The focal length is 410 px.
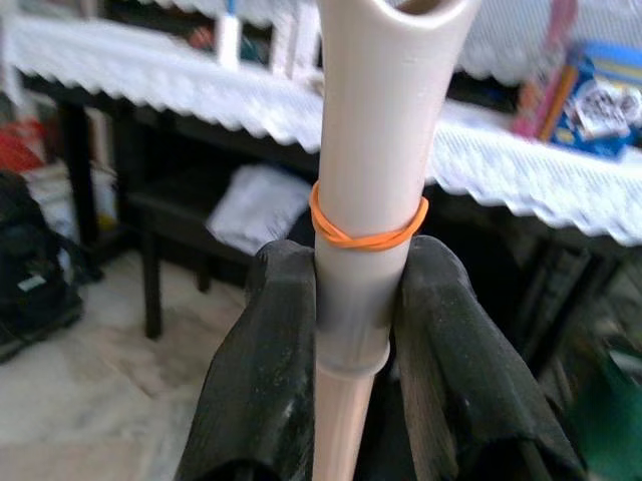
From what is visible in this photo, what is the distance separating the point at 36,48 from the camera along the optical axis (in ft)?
2.889

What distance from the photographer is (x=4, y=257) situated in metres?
0.870

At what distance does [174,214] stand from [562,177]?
744mm

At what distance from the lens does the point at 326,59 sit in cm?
6.5

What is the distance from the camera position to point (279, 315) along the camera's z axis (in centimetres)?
6.9

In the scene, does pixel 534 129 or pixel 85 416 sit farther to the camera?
pixel 85 416

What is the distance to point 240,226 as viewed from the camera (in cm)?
78.7

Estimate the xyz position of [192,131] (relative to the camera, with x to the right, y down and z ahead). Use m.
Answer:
(-0.275, -0.220, 0.844)

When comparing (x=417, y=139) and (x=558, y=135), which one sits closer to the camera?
(x=417, y=139)

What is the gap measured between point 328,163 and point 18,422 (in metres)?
1.089

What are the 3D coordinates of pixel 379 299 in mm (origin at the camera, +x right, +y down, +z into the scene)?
(12, 13, 87)

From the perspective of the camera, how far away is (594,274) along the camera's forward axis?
809 millimetres

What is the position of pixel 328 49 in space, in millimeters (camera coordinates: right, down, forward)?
(1, -30, 64)

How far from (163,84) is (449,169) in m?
0.588

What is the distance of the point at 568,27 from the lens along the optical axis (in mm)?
703

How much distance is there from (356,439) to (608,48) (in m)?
0.770

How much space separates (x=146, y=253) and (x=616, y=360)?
1179mm

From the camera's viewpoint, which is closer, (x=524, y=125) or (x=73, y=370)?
(x=524, y=125)

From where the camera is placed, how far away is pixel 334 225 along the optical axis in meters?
0.077

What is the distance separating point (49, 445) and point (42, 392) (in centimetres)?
13.1

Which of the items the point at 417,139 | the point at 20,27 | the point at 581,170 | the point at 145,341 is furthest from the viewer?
the point at 145,341

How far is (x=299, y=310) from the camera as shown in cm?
7.3

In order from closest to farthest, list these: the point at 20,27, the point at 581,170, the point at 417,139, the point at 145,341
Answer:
the point at 417,139 < the point at 581,170 < the point at 20,27 < the point at 145,341
